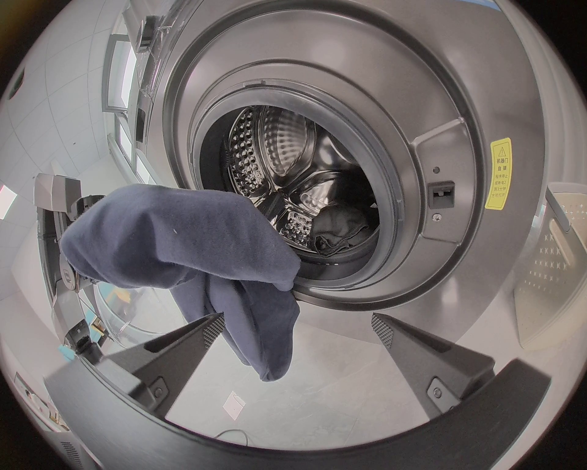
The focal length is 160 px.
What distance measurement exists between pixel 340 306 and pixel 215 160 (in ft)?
1.171

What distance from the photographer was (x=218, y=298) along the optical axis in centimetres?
18.7

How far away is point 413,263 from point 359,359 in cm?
40.5

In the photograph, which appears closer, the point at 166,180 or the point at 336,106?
the point at 336,106

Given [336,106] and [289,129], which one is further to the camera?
[289,129]

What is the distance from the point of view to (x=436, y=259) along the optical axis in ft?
0.429

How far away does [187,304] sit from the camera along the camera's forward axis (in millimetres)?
172

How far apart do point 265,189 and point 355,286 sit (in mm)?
440

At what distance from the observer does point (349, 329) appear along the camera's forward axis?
1.245 ft

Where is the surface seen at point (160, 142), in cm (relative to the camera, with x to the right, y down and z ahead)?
(-24.5, -16.8, 21.0)

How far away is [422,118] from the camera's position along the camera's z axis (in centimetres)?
7.1

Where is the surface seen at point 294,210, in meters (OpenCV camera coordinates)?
(0.001, -0.087, 0.580)

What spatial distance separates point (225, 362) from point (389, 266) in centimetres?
76.3

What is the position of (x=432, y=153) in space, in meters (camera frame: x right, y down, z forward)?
(0.097, -0.057, 0.082)

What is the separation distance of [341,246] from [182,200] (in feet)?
0.908

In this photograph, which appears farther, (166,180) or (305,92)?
(166,180)

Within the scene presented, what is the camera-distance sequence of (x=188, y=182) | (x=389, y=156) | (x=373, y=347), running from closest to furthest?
(x=389, y=156)
(x=188, y=182)
(x=373, y=347)

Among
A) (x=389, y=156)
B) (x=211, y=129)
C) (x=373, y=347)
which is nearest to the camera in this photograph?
(x=389, y=156)

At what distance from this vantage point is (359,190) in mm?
428

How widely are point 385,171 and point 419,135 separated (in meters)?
0.037

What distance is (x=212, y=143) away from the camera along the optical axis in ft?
0.638

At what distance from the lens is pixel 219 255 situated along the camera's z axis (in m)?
0.109

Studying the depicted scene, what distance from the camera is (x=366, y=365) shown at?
0.349 meters
